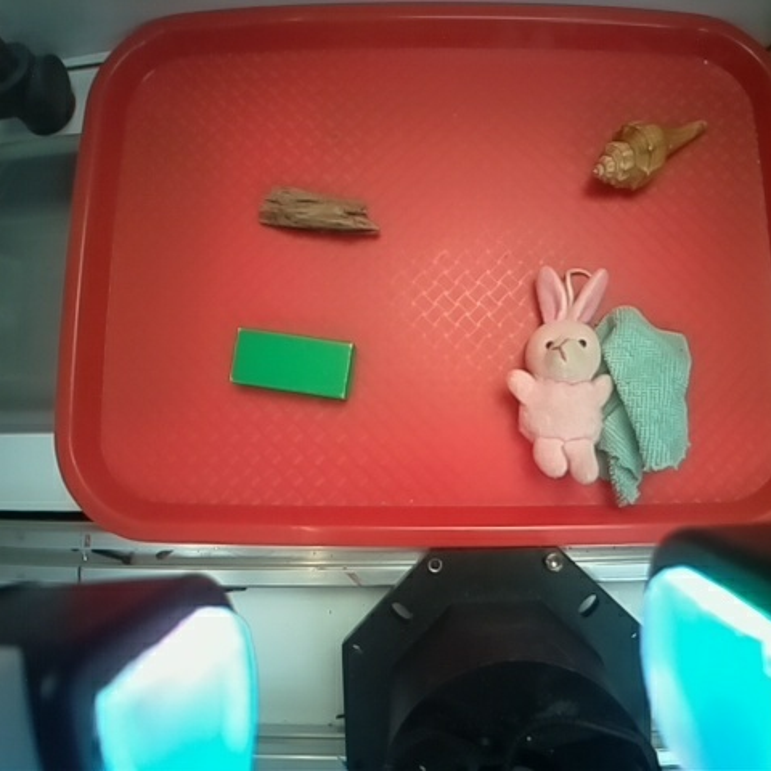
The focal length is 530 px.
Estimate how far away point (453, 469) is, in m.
0.279
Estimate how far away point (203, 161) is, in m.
0.294
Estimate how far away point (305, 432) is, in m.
0.280
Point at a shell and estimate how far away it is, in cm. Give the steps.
Location: (646, 156)
Opposite edges: (627, 124), (663, 164)
Span in pixels = √((663 - 627)² + (164 - 124)²) = 54 px
Physical span ≈ 2.9 cm
Distance from the camera = focal length × physical span / span in pixels = 530 × 2.9 / 54 = 28.5 cm
